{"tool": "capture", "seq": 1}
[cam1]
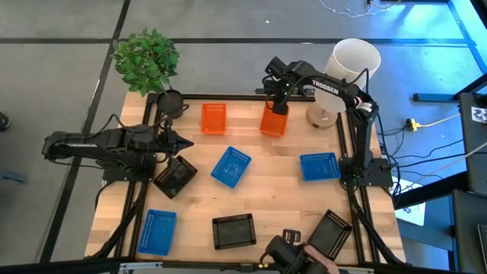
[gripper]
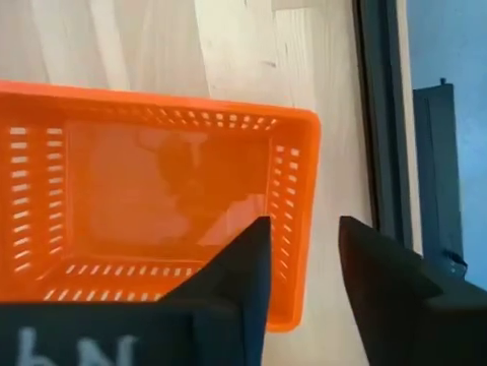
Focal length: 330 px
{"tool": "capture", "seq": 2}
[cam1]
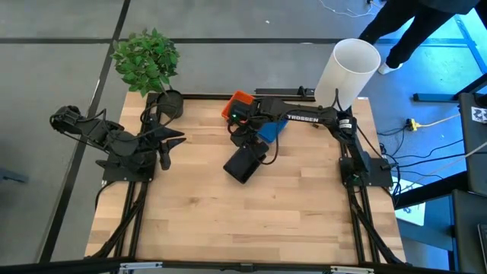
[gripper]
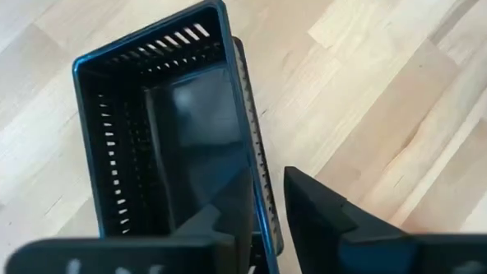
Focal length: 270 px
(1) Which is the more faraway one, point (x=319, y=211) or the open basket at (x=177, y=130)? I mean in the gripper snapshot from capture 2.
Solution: The open basket at (x=177, y=130)
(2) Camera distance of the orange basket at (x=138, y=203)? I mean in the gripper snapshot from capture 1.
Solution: About 8.2 inches
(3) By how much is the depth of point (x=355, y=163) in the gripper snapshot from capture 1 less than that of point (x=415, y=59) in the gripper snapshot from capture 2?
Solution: 1.9 inches
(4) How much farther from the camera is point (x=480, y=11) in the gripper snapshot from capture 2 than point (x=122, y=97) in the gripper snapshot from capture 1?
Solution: 5.6 inches
